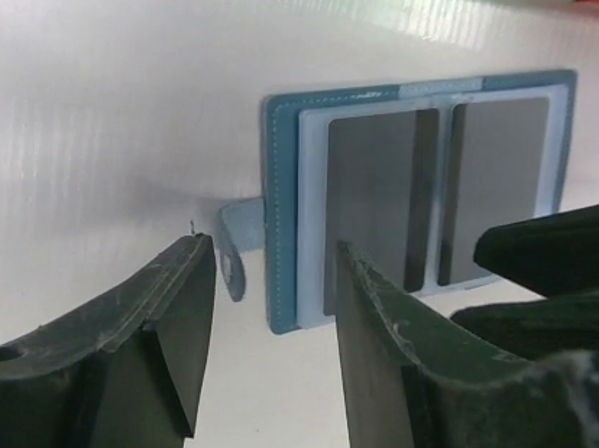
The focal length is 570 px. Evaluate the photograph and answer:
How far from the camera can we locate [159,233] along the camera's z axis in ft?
0.697

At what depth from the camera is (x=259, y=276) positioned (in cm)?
23.4

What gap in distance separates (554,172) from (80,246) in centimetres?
22.0

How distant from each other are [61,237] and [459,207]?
16.6cm

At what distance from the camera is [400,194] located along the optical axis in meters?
0.239

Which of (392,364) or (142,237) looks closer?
(392,364)

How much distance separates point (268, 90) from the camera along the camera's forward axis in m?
0.210

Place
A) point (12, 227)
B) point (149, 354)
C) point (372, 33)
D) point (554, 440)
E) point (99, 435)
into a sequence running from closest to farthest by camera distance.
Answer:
point (554, 440), point (99, 435), point (149, 354), point (12, 227), point (372, 33)

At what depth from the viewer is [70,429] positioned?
0.185ft

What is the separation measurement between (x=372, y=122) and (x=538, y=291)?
87 mm

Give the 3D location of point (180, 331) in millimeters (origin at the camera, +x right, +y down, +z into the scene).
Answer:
(-22, 20, 106)

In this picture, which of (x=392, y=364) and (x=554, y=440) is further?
(x=392, y=364)

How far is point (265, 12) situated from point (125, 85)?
0.056 meters

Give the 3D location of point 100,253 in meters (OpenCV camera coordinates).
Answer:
(-0.073, 0.011, 0.206)

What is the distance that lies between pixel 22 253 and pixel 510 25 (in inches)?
8.53

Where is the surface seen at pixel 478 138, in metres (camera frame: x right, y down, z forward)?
(0.078, -0.038, 0.247)

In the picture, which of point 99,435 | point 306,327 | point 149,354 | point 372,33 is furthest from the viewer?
point 306,327

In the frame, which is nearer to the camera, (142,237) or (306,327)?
(142,237)

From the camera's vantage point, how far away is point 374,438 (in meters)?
0.073

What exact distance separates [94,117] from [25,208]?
3.9 centimetres

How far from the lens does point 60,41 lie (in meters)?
0.176

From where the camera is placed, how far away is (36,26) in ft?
0.565

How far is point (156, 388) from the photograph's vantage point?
0.090 metres
